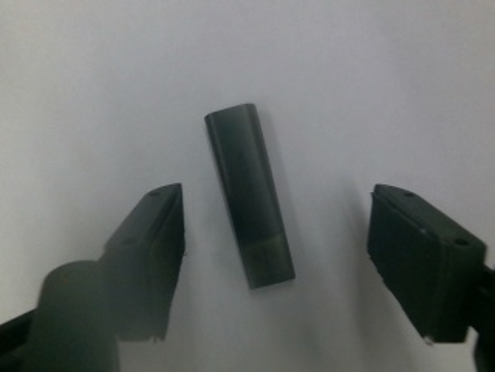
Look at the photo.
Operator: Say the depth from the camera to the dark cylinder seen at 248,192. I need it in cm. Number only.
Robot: 11.5
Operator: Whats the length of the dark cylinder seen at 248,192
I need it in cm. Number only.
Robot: 6.2
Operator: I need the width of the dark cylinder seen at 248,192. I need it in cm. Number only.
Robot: 1.7
